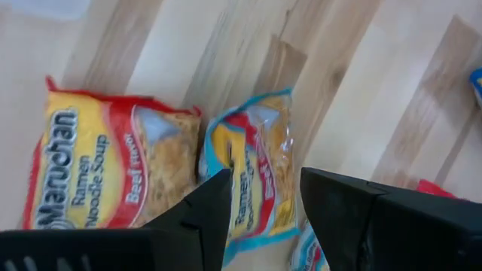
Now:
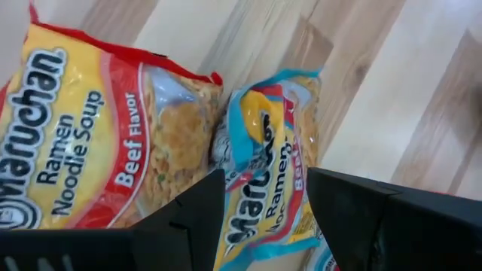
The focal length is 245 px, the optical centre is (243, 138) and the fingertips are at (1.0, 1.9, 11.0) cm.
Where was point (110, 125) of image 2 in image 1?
[116, 158]
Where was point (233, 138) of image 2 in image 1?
[210, 161]
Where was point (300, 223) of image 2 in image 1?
[280, 218]
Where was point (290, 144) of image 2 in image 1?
[252, 166]
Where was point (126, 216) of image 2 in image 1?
[138, 223]
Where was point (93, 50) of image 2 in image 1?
[96, 103]
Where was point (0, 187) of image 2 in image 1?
[49, 212]
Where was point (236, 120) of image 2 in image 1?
[210, 148]
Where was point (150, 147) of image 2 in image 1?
[148, 173]
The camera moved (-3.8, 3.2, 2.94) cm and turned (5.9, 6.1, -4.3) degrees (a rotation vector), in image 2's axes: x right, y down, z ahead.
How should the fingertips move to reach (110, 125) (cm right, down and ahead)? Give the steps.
Same point in image 1: (116, 158)
Lens distortion: small
Without the rotation = (116, 158) rotated by (-5.9, -6.1, 4.3) degrees = (77, 174)
Disparity in y = 174 - 125 = 49 px
Pixels from centre = 174 - 138 = 36 px
Depth = (focal length * move down - pixels from centre * move ahead) / disparity = (245 * 3.2 - 36 * 2.94) / 49 = (784 - 105.84) / 49 = 678.16 / 49 = 13.8 cm
Right of the camera = (x - centre x) * depth / focal length = (110 - 243) * 13.8 / 245 = -7.5 cm
Down from the camera = (y - centre y) * depth / focal length = (125 - 138) * 13.8 / 245 = -0.7 cm
Offset = (right, down, depth) - fingertips = (-7.5, -0.7, 13.8) - (1.0, 1.9, 11.0) = (-8.5, -2.6, 2.8) cm
Would closing now pinch that exact spot? no
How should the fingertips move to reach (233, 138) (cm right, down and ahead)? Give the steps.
Same point in image 1: (210, 161)
Lens distortion: small
Without the rotation = (210, 161) rotated by (-5.9, -6.1, 4.3) degrees = (180, 184)
Disparity in x = 180 - 233 = -53 px
Pixels from centre = 180 - 243 = -63 px
Depth = (focal length * move right - pixels from centre * move ahead) / disparity = (245 * (-3.8) - (-63) * 2.94) / (-53) = (-931 - (-185.22)) / (-53) = -745.78 / (-53) = 14.1 cm
Right of the camera = (x - centre x) * depth / focal length = (233 - 243) * 14.1 / 245 = -0.6 cm
Down from the camera = (y - centre y) * depth / focal length = (138 - 138) * 14.1 / 245 = 0.0 cm
Offset = (right, down, depth) - fingertips = (-0.6, 0.0, 14.1) - (1.0, 1.9, 11.0) = (-1.6, -1.9, 3.1) cm
Would closing now pinch that exact spot? no
